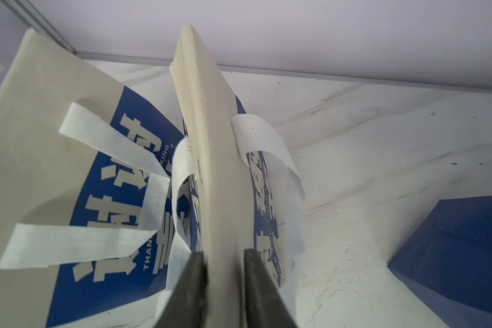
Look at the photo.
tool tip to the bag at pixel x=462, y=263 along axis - 6.2cm
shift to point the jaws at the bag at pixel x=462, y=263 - right: 20.9cm, then down: 8.6cm
